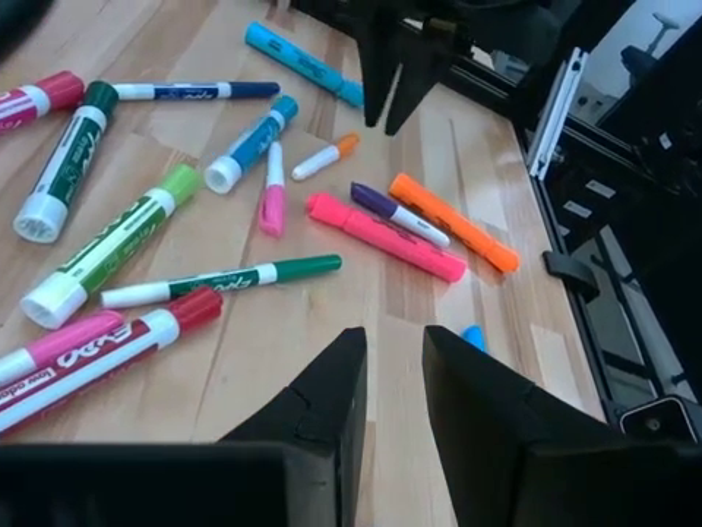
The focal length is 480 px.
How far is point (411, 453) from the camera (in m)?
0.251
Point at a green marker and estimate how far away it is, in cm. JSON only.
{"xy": [51, 302], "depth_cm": 19.7}
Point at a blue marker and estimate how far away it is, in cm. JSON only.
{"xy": [233, 163], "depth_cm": 30.0}
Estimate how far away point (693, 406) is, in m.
0.299
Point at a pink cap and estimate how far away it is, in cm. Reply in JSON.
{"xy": [65, 87], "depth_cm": 27.6}
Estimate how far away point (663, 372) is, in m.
1.959
